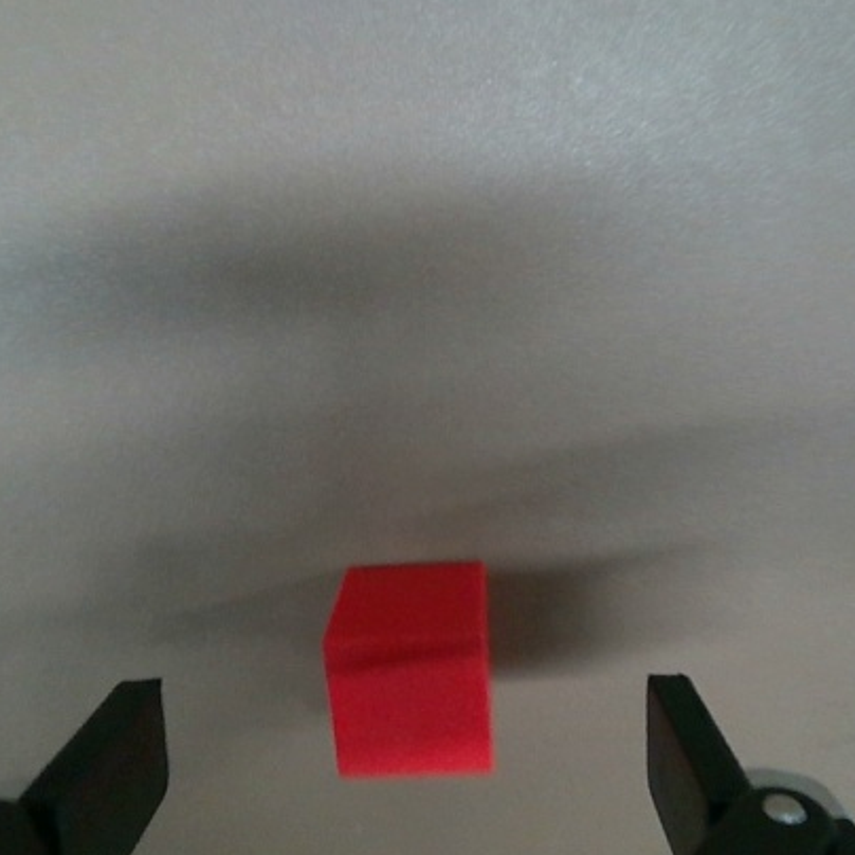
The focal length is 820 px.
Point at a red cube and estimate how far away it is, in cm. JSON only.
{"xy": [405, 642], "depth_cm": 17.2}
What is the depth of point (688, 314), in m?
0.184
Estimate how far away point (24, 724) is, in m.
0.216
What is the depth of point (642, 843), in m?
0.221
